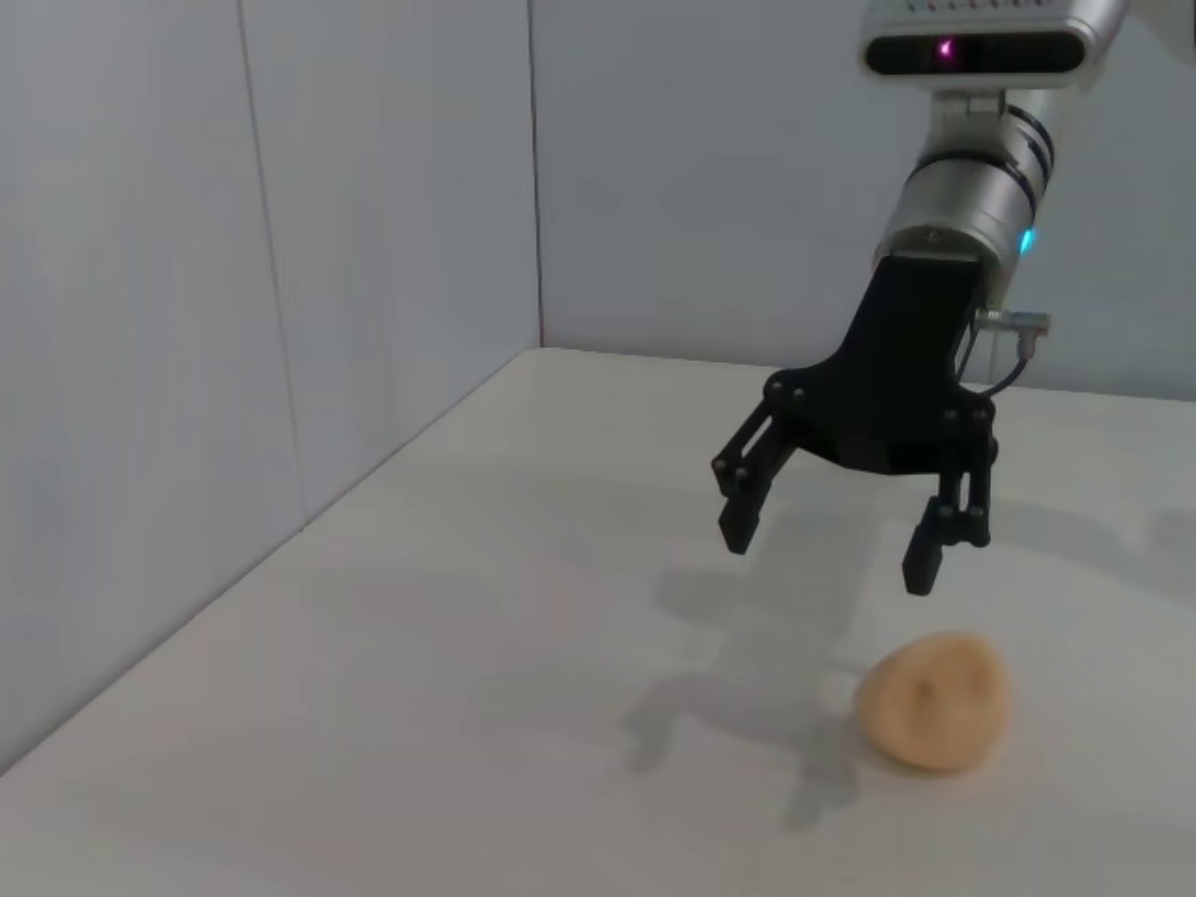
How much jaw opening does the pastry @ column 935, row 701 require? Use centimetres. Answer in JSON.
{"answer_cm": 6}
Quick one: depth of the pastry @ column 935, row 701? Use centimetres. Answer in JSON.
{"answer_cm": 48}
